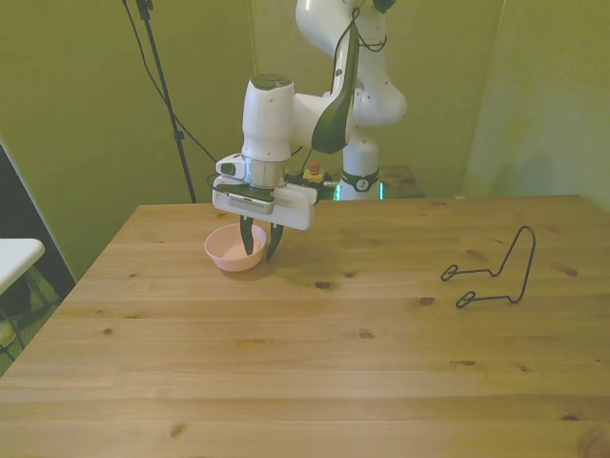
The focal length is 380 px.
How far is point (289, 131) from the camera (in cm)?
63.6
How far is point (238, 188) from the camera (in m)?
0.708
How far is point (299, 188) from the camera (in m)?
0.678
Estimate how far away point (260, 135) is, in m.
0.618
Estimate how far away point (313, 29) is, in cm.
72.2
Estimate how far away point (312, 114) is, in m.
0.665
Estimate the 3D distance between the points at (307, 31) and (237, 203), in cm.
36.3
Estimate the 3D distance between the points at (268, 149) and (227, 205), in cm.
15.7
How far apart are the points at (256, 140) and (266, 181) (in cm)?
7.2
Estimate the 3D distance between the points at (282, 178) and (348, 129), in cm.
14.7
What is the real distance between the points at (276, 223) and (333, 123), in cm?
21.1
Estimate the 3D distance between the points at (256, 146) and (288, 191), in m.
0.097
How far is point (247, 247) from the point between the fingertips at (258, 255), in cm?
3.0
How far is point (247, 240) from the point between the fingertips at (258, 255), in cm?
4.2
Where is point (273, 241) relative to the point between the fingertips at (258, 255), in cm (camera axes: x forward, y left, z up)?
-3.9, -3.3, 2.9
